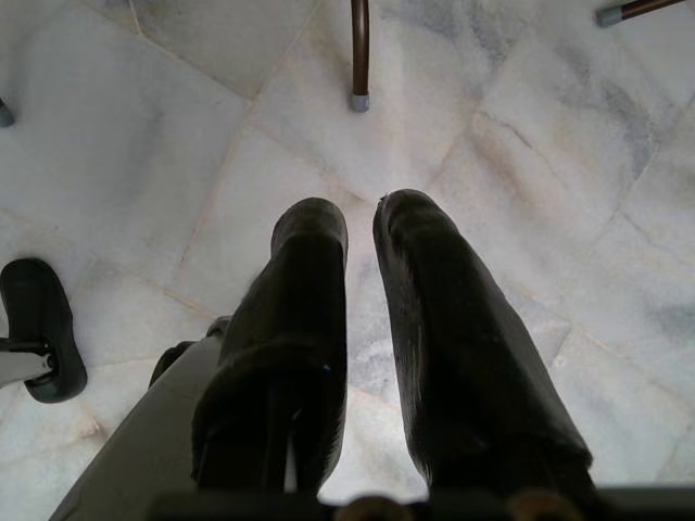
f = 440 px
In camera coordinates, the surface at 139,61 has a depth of 602 mm.
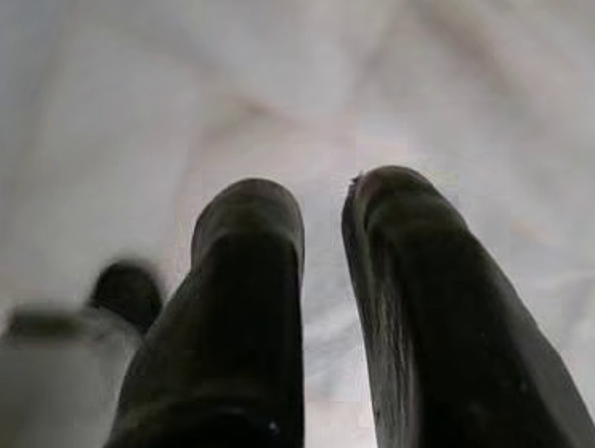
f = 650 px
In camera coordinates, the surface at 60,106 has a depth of 611 mm.
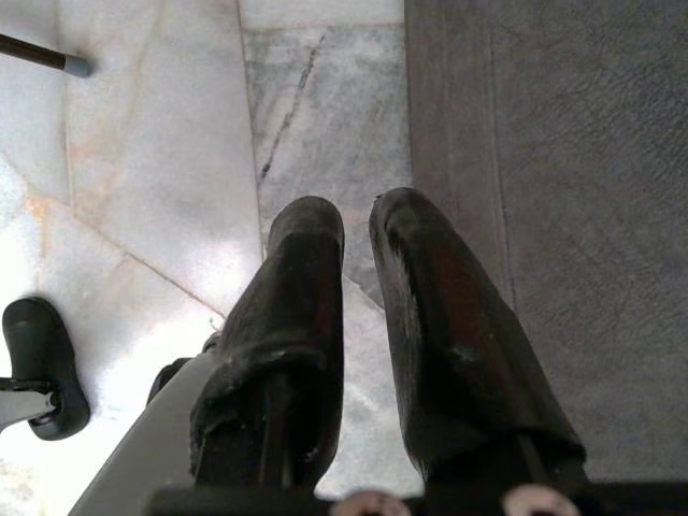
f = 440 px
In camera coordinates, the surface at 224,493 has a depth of 60 mm.
